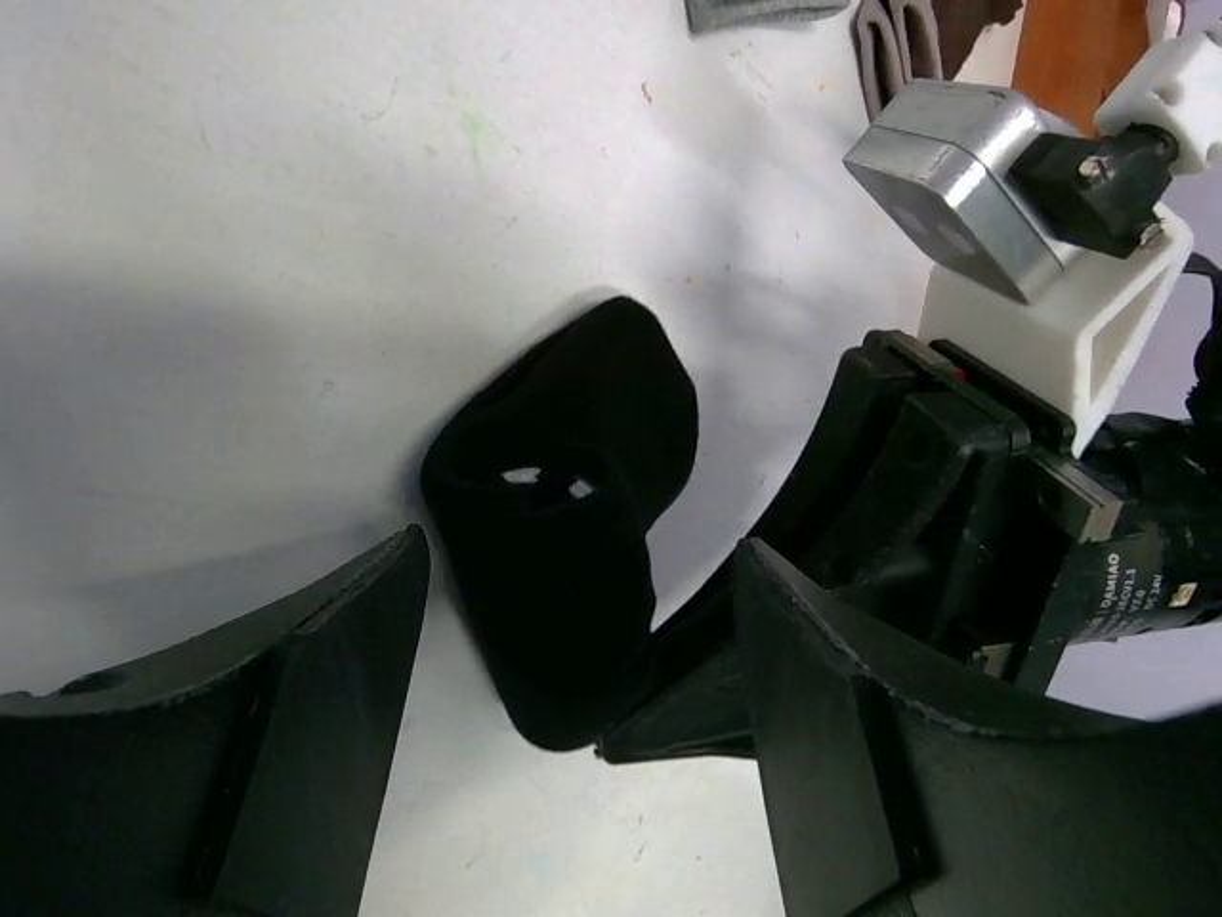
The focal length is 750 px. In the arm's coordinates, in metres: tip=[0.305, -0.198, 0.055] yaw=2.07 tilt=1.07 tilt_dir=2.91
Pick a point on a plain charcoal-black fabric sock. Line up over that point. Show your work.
Plain charcoal-black fabric sock: at (548, 478)
Going straight down, the gripper lands at: (493, 529)
Error right in the picture ≈ 0.018 m
Error up in the picture ≈ 0.008 m
Picture right, in the arm's axes = (cos(yaw), sin(yaw)) = (cos(2.07), sin(2.07)) = (-0.479, 0.878)
Picture up, in the arm's axes = (-sin(yaw), cos(yaw)) = (-0.878, -0.479)
Move = error right × picture right + error up × picture up = 0.018 × (-0.479, 0.878) + 0.008 × (-0.878, -0.479) = (-0.016, 0.012) m
Target = tip + move = (0.305, -0.198) + (-0.016, 0.012) = (0.289, -0.186) m
Length of the move = √((-0.016)² + 0.012²) = 0.02000 m
Lined up already (within 0.02 m)? 0.02000 ≥ 0.02, so no
